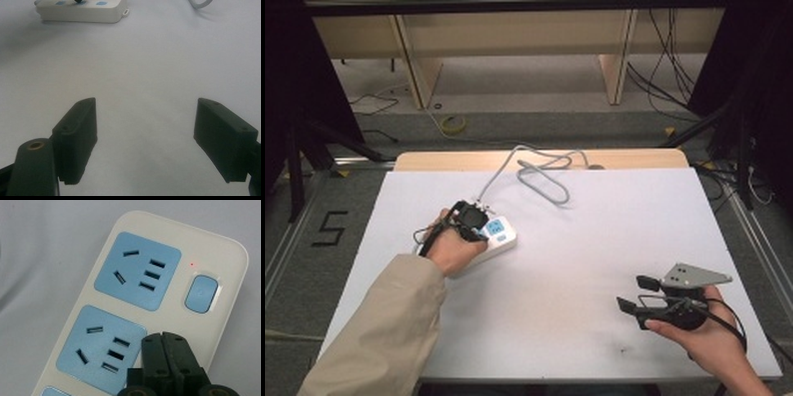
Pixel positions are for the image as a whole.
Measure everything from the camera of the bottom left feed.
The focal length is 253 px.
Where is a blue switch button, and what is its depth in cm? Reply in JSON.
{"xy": [200, 294], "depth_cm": 11.6}
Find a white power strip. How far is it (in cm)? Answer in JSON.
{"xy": [168, 302], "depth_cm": 11.7}
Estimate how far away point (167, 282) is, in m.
0.119
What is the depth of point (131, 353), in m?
0.114
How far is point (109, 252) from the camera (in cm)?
12.6
